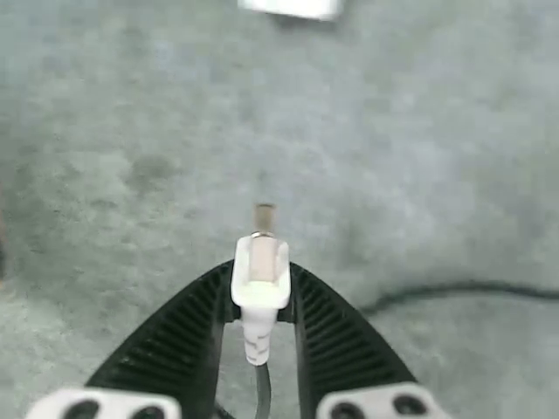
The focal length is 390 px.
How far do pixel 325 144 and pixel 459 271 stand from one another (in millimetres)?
90

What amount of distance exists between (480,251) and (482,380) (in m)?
0.088

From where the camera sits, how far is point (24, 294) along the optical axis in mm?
236

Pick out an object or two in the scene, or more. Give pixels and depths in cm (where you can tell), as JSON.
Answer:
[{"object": "white block", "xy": [292, 8]}, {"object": "white plug", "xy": [259, 293], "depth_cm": 11.4}]

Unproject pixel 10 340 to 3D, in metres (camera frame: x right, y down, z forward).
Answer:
(-0.181, 0.086, 0.256)

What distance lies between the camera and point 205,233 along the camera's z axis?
7.83 inches

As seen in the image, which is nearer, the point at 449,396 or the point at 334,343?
the point at 334,343

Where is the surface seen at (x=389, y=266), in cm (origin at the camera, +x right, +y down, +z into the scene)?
(5.0, 2.8, 19.3)

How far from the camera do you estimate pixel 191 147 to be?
0.583ft

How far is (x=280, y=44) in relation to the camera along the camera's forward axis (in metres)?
0.152

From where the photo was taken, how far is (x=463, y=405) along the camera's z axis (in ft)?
0.763

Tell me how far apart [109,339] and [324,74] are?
0.202 metres

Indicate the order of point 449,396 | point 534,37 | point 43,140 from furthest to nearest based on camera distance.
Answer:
point 449,396, point 43,140, point 534,37

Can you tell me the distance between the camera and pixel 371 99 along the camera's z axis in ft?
0.516

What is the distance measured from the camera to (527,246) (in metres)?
0.179

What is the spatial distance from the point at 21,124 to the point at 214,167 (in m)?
0.093

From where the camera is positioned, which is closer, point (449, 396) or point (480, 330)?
point (480, 330)

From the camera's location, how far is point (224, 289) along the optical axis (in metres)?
0.112
